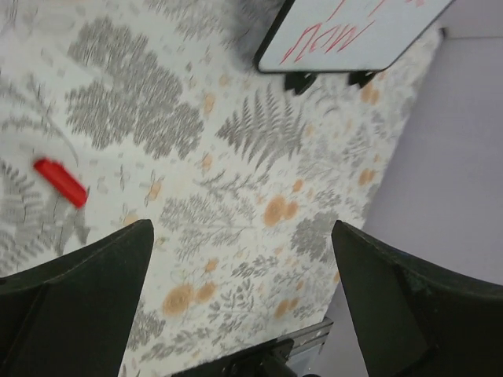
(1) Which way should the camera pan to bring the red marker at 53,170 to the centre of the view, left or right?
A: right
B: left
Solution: B: left
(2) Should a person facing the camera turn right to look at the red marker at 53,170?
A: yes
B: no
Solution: A: yes
